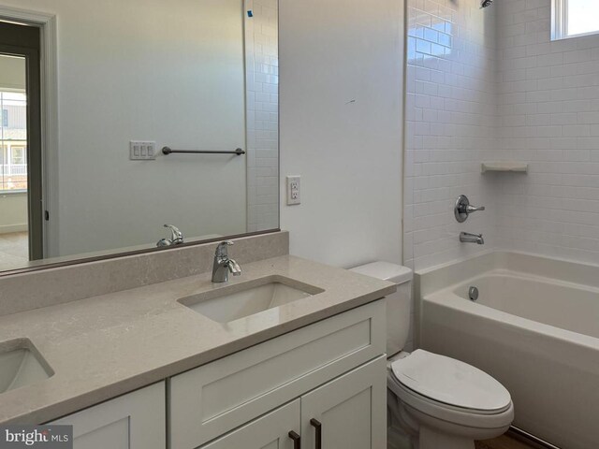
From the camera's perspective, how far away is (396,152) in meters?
2.25

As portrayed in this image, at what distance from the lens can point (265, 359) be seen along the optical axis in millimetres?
1058

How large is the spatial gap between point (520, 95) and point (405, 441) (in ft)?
7.10

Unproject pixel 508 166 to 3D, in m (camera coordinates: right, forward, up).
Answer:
(1.30, 2.80, 0.36)

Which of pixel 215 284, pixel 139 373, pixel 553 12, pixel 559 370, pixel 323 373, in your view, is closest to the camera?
pixel 139 373

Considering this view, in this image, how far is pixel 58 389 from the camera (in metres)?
0.76

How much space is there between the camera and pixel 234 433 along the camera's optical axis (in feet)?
3.26

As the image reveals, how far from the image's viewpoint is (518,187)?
289cm

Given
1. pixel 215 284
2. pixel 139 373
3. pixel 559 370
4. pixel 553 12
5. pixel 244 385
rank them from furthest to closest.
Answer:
pixel 553 12 → pixel 559 370 → pixel 215 284 → pixel 244 385 → pixel 139 373

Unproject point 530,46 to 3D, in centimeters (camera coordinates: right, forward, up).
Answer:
(142, 276, 110)

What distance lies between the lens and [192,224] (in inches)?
62.1

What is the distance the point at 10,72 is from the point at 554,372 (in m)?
2.23

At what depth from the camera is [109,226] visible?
1.38 m

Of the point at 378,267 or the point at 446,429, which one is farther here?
the point at 378,267

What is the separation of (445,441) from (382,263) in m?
0.79

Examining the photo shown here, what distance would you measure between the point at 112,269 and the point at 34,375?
1.43 feet

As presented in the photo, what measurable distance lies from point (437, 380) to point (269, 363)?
93 cm

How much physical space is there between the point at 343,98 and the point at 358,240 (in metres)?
0.65

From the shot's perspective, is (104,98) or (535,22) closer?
(104,98)

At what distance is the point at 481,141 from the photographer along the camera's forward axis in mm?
2828

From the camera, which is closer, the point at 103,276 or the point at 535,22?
the point at 103,276

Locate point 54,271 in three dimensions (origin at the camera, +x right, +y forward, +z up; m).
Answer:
(-0.67, 1.23, -0.13)

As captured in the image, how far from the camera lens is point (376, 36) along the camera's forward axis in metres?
2.07
